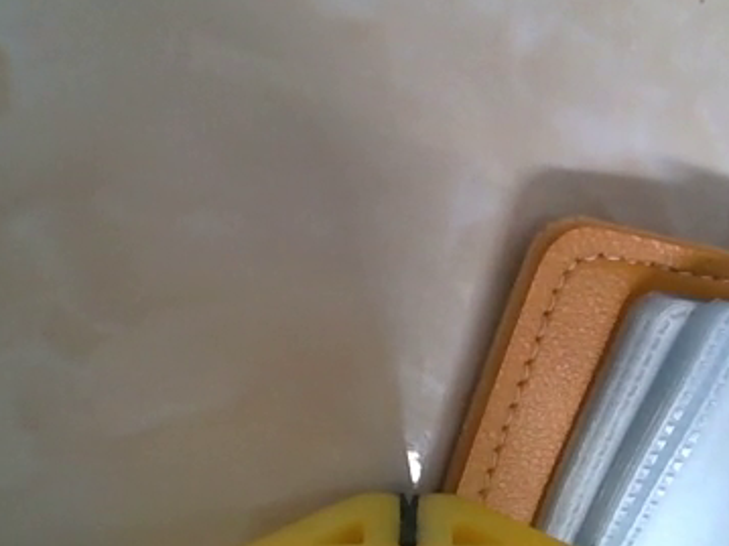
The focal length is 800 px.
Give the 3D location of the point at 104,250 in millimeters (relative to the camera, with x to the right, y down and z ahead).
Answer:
(-23, -2, 71)

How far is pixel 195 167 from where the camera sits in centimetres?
7.2

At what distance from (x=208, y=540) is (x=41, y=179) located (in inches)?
1.68

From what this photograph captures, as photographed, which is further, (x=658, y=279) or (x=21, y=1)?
(x=658, y=279)

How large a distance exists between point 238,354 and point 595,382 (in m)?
0.044

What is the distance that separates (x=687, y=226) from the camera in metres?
0.098

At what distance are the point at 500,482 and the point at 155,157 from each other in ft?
0.184

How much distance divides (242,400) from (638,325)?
1.80 inches

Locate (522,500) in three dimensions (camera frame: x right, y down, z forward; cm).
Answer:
(2.0, 2.8, 9.9)

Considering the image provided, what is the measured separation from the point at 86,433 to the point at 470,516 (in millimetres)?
39

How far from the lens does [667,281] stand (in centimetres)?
9.4

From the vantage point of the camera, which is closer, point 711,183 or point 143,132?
point 143,132

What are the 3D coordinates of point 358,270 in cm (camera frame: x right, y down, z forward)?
(-0.1, 0.0, 8.2)

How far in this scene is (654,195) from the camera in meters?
0.094

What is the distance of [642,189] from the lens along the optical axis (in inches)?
3.67

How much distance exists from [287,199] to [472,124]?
0.021 metres

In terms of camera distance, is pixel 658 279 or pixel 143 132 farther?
pixel 658 279

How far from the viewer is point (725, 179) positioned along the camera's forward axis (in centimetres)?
9.8

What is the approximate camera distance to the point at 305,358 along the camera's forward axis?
8.4 centimetres

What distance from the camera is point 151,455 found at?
3.18 inches

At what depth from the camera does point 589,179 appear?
90 millimetres
